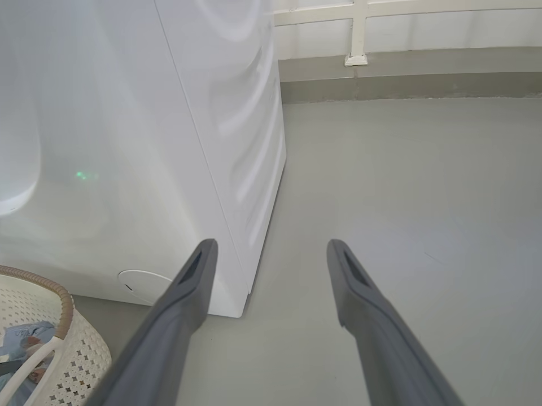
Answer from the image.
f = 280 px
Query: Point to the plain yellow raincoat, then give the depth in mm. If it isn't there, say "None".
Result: None
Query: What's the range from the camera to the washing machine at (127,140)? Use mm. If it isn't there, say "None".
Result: 187 millimetres
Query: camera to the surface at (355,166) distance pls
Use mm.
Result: 616 millimetres
